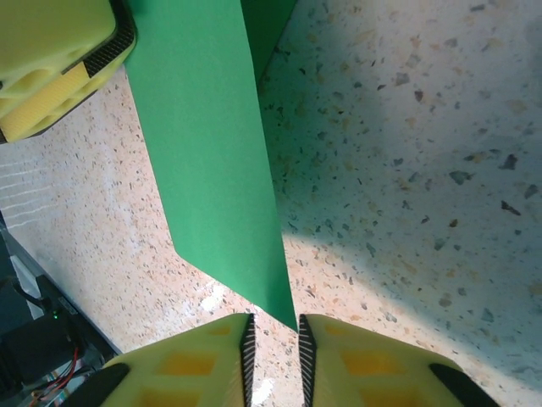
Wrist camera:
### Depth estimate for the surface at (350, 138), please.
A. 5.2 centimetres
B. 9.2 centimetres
B. 9.2 centimetres

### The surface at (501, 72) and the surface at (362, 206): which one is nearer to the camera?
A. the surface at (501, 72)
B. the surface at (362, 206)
A. the surface at (501, 72)

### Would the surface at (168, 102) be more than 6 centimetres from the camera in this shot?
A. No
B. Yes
B. Yes

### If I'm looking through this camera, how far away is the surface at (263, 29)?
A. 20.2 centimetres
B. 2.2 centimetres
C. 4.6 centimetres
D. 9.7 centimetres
D. 9.7 centimetres

